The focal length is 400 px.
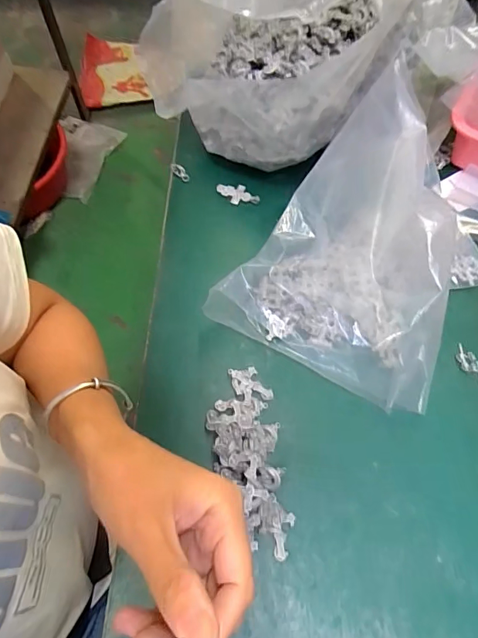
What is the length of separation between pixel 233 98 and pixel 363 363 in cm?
35.7

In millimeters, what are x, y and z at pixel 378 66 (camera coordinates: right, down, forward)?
(169, -307, 493)

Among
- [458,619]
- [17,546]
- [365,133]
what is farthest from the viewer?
[365,133]

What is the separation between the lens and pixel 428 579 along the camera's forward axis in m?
0.360

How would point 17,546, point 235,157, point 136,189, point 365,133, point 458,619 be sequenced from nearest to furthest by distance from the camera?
point 17,546 < point 458,619 < point 365,133 < point 235,157 < point 136,189

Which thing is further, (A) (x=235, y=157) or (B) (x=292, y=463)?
(A) (x=235, y=157)

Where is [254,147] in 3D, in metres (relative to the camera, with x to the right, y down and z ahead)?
(0.020, -0.215, 0.505)

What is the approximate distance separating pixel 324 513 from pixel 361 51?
0.422 m

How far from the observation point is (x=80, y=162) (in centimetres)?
157.2

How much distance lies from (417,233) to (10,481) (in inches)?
14.41

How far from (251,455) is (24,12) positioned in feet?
8.576

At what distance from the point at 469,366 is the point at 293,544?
26.9 centimetres

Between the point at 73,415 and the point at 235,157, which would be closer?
the point at 73,415

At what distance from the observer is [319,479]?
0.389m

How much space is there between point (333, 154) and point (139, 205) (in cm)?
109.1

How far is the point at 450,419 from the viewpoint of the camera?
0.420 meters

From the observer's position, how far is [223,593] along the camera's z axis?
171mm

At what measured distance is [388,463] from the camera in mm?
398

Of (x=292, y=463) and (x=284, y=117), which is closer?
(x=292, y=463)

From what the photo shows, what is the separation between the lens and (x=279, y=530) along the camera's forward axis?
0.361 meters

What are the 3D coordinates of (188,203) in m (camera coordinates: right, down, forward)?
(-0.071, -0.160, 0.556)

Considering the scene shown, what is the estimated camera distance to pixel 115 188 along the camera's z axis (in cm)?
149.9

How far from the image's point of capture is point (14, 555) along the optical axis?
0.230 m
